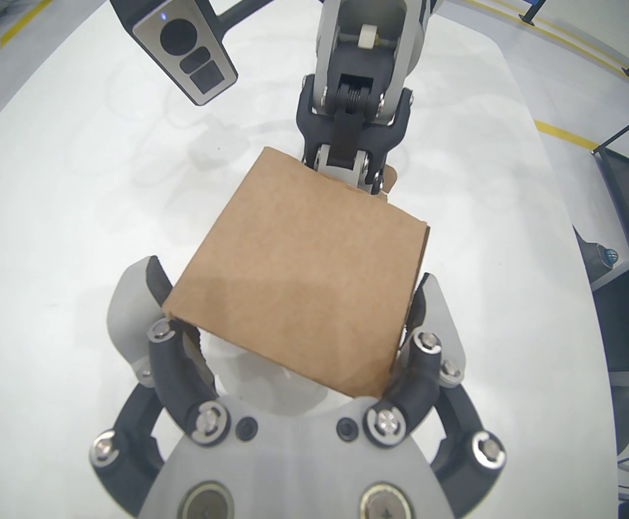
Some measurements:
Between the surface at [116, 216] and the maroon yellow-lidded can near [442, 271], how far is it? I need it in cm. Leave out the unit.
not in frame
